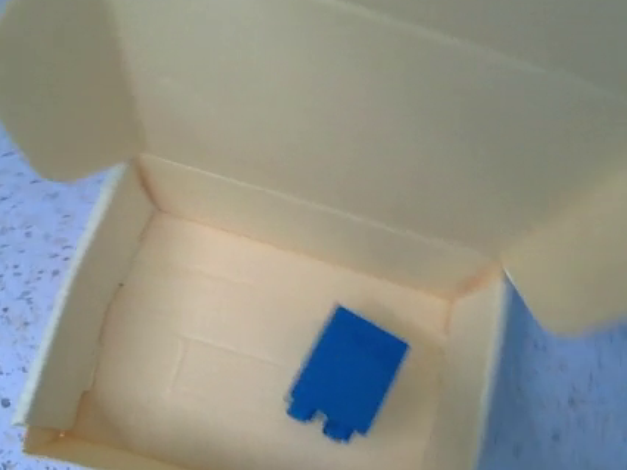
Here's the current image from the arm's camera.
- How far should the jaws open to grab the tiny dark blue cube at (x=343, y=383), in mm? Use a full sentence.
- The real width of the tiny dark blue cube at (x=343, y=383) is roughly 31 mm.
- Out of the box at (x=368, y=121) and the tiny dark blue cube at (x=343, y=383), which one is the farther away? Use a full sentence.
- Of the two, the box at (x=368, y=121) and the tiny dark blue cube at (x=343, y=383), the farther is the tiny dark blue cube.
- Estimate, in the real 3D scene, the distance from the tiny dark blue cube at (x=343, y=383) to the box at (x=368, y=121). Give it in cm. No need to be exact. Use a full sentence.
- The distance separating the tiny dark blue cube at (x=343, y=383) and the box at (x=368, y=121) is roughly 9 cm.
